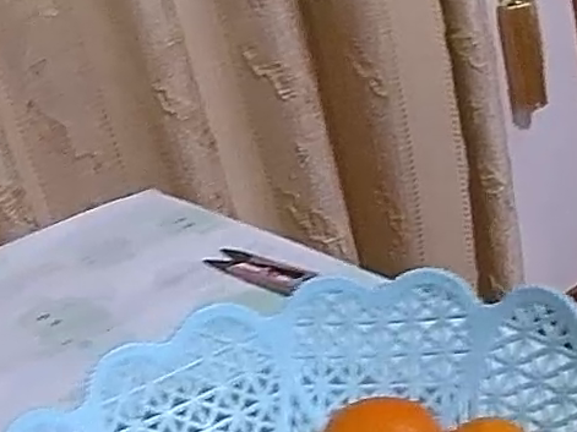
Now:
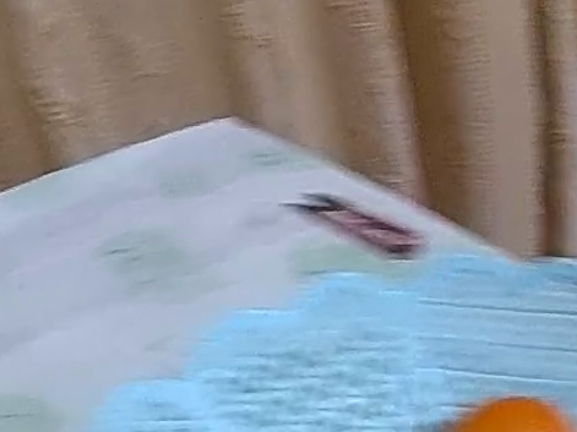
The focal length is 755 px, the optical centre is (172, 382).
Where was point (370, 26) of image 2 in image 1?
[292, 92]
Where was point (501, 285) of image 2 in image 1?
[371, 301]
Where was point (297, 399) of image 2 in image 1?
[184, 421]
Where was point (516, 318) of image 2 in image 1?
[382, 329]
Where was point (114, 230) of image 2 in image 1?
[41, 298]
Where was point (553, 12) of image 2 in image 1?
[470, 61]
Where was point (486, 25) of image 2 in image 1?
[406, 80]
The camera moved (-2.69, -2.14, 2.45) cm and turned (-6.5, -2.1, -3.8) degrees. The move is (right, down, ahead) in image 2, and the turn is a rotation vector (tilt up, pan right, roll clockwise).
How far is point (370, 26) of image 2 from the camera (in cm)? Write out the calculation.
Match in image 1: (292, 92)
Lens distortion: too large to triangulate
Estimated depth: about 75.7 cm
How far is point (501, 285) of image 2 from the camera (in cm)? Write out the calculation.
Match in image 1: (371, 301)
Lens distortion: too large to triangulate
Estimated depth: about 23.0 cm
